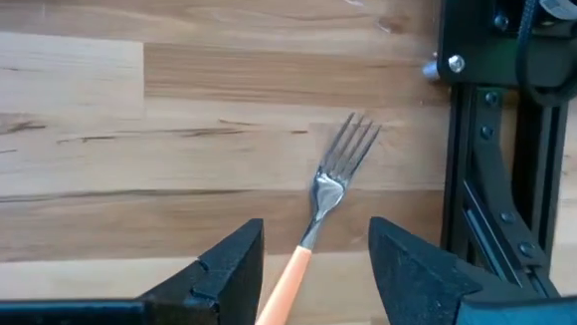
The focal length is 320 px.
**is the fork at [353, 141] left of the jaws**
No

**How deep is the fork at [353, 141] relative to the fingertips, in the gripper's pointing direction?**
Roughly 12.0 cm

